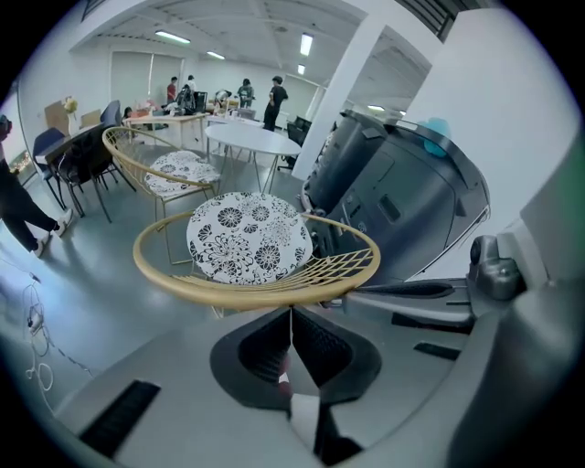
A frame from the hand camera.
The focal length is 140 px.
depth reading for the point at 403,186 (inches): 17
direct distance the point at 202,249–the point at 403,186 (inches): 29
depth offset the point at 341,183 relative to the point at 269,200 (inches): 19
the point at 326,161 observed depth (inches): 45
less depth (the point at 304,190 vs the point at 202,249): point at 202,249
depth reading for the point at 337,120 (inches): 51
